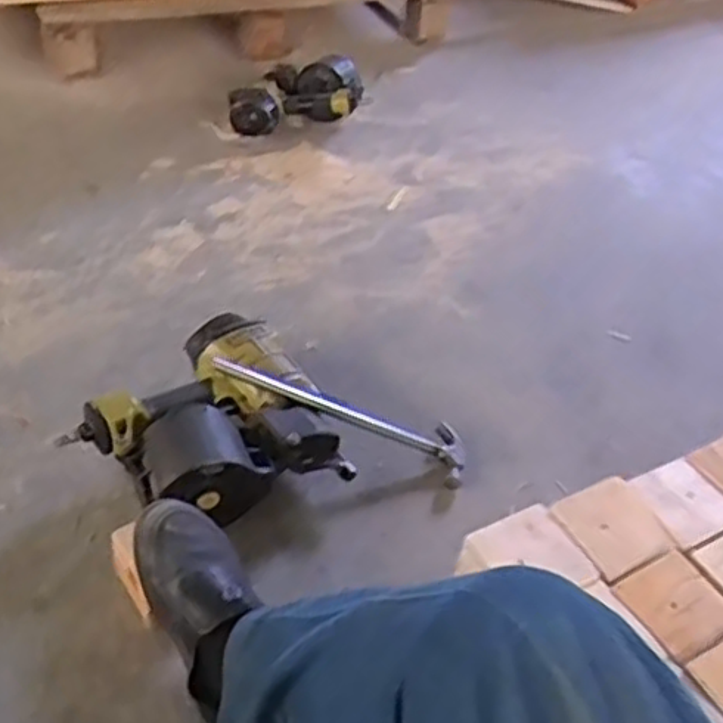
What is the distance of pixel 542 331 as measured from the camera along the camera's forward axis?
4.606 feet

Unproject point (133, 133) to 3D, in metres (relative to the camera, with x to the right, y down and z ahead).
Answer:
(-0.484, -0.484, 1.858)

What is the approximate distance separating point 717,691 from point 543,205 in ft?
3.925

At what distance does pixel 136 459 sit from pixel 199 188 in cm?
72.6

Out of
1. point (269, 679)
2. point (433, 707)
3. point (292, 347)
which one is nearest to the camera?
point (433, 707)

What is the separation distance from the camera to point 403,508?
1.139 m

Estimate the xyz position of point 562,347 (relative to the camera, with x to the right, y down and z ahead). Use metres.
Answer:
(0.319, -0.022, 1.369)

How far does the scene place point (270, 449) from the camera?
109.2 cm

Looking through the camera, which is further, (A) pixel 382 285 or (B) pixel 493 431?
(A) pixel 382 285

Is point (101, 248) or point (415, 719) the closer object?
point (415, 719)

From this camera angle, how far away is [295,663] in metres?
0.727

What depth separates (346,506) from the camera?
112.7cm

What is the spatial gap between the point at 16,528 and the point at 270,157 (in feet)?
3.265

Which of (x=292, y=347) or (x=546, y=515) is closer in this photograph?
(x=546, y=515)

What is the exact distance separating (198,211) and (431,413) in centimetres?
63.7

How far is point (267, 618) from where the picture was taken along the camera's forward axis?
0.801m

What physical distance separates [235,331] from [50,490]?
1.040ft

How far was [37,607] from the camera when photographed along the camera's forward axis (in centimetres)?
99.4

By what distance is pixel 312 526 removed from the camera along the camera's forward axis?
1.109m

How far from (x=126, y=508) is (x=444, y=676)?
0.680m

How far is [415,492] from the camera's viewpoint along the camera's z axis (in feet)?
3.773

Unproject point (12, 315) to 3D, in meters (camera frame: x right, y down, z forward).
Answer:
(-0.565, -0.075, 1.412)

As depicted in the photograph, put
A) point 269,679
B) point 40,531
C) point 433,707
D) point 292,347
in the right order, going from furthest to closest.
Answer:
point 292,347, point 40,531, point 269,679, point 433,707
